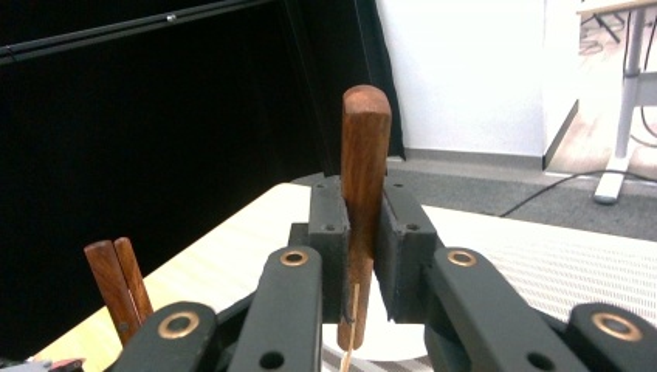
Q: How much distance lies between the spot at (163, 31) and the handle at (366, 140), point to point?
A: 1.33 m
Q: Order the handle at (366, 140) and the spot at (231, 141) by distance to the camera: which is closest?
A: the handle at (366, 140)
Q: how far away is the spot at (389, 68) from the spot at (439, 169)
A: 0.61 m
